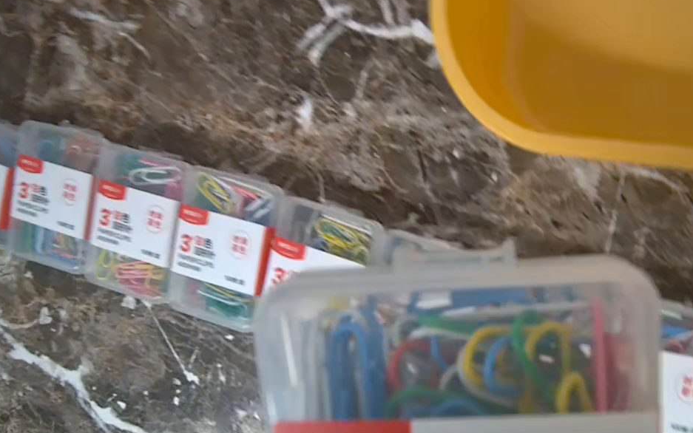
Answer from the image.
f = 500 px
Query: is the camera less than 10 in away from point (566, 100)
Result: yes
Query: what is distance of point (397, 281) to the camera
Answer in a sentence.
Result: Point (397, 281) sits 2.6 in from the camera.
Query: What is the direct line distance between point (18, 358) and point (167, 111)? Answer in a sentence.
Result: The distance from point (18, 358) to point (167, 111) is 7.0 in.
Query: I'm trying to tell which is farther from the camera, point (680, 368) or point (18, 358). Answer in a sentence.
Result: Between point (680, 368) and point (18, 358), the more distant from the lens is point (18, 358).
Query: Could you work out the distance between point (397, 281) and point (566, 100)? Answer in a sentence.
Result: The distance from point (397, 281) to point (566, 100) is 7.2 in.
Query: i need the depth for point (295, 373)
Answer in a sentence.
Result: Point (295, 373) lies at roughly 2.7 in from the camera.
